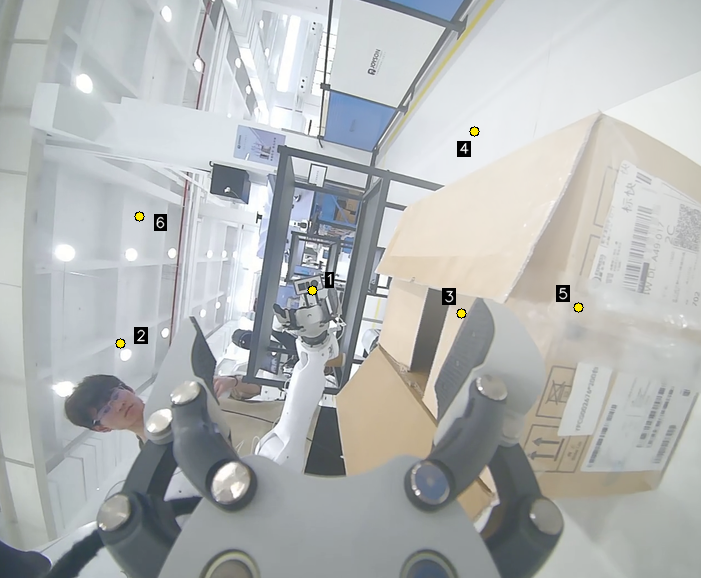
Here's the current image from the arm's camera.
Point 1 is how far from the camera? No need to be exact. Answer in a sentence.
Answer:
Point 1 sits about 0.6 meters away.
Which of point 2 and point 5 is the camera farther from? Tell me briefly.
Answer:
Farther: point 2
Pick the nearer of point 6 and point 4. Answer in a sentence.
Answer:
Point 4 is in front.
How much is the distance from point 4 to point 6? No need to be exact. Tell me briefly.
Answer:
Just about 4.6 meters.
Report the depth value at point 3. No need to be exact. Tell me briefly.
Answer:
About 0.2 meters from the camera.
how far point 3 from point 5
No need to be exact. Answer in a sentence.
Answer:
That's roughly 0.1 meters.
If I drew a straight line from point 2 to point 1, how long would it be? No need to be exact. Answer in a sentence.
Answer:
It's about 4.7 meters.
